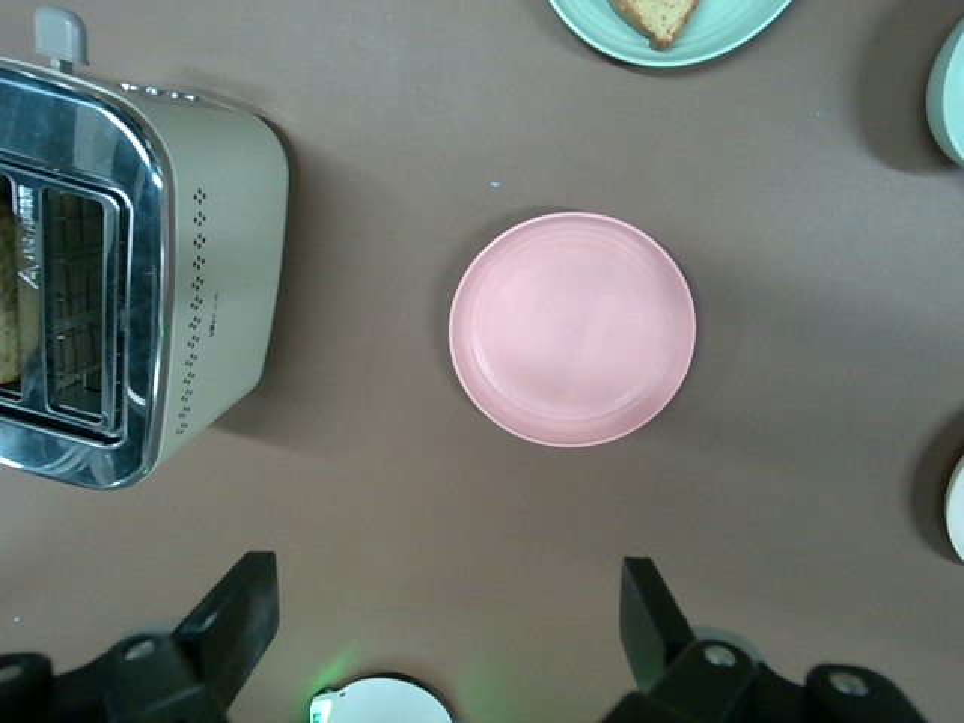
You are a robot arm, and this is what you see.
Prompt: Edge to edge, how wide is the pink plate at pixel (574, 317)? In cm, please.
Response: 20.2 centimeters.

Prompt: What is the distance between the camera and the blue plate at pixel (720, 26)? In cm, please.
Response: 40.1 centimeters.

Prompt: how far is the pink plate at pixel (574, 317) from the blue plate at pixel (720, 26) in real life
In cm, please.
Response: 23.1 centimeters.

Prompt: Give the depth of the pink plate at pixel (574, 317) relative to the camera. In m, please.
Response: 0.490 meters.

